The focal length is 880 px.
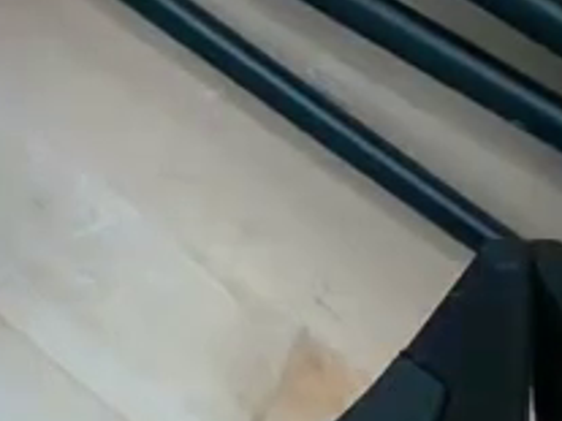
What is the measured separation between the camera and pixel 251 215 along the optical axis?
0.139m

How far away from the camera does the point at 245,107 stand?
13.3cm

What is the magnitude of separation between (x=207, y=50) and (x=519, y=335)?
2.80 inches

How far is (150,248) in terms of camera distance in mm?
156

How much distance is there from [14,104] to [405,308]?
0.080 meters

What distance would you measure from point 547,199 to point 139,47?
0.069 m

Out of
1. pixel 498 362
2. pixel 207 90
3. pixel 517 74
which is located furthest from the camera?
pixel 207 90

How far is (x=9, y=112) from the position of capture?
16.6 centimetres

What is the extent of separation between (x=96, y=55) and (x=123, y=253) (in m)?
0.035

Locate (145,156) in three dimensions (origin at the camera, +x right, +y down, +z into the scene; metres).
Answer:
(-0.021, -0.009, 0.149)

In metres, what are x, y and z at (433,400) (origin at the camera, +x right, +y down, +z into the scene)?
(0.012, 0.014, 0.067)

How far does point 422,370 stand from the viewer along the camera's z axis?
0.072 meters

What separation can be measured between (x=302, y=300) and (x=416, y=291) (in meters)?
0.021

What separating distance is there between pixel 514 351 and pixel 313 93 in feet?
0.194

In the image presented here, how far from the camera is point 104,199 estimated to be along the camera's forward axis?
0.520ft

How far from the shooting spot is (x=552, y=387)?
0.090 m

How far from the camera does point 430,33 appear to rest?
0.106m

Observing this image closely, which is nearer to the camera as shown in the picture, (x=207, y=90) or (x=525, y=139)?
(x=525, y=139)

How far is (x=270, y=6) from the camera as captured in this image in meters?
0.124

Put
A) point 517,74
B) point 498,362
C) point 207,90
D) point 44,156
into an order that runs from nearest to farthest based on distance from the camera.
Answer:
1. point 498,362
2. point 517,74
3. point 207,90
4. point 44,156

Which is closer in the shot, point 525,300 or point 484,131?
point 525,300

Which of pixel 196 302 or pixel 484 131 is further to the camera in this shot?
pixel 196 302

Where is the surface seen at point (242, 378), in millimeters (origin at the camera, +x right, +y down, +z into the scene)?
(-5, 28, 153)
